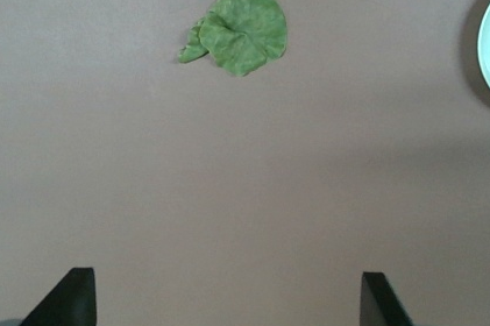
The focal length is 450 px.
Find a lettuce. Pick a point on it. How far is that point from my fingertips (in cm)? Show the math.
Where the fingertips would meet: at (229, 294), depth ~ 16.4 cm
Lettuce: at (242, 34), depth ~ 59.1 cm
Forward = object depth - fingertip depth = 59.1 - 16.4 = 42.7 cm
Right of the fingertips ~ -0.9 cm
Down from the fingertips ~ -17.9 cm
Total distance = sqrt(forward**2 + right**2 + down**2) = sqrt(42.7**2 + (-0.9)**2 + (-17.9)**2) = 46.3 cm
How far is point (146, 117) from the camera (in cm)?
61.9
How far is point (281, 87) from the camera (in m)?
0.610
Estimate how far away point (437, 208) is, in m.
0.636
